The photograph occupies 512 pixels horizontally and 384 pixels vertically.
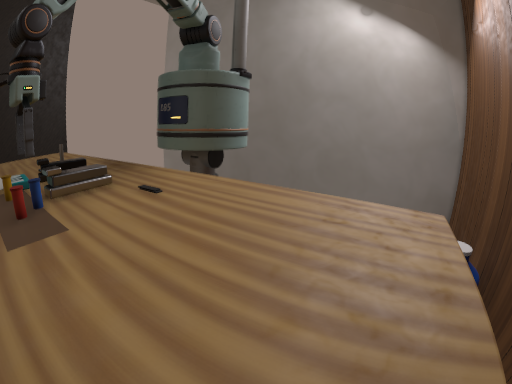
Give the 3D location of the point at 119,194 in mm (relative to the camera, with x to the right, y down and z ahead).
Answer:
(-271, 5, 472)

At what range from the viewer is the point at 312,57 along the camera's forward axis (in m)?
1.891

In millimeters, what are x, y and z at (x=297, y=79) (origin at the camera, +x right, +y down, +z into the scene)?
(341, -924, 1999)

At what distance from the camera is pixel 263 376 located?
0.130 metres

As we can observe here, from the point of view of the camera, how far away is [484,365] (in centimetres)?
10.5

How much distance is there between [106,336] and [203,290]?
0.093 metres

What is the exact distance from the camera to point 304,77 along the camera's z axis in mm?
1967

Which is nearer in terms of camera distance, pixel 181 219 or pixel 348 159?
pixel 181 219

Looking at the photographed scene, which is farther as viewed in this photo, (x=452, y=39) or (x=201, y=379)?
(x=452, y=39)

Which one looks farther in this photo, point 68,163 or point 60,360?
point 68,163

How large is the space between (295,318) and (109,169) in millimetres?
735

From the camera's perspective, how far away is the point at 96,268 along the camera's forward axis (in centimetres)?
22.4

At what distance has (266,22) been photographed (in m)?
1.995

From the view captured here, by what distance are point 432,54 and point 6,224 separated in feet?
7.541

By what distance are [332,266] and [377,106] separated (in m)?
1.844

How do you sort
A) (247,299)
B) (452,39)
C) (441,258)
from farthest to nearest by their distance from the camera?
(452,39)
(441,258)
(247,299)

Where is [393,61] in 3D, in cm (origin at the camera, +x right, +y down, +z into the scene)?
(102.0, -96.8, 159.2)

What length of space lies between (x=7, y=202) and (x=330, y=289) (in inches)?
24.22

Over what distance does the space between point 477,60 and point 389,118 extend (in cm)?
80.7

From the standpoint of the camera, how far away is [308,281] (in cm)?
23.2

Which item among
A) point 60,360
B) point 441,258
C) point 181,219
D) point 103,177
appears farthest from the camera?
point 103,177

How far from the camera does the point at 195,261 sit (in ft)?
0.850

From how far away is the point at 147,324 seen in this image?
0.164m
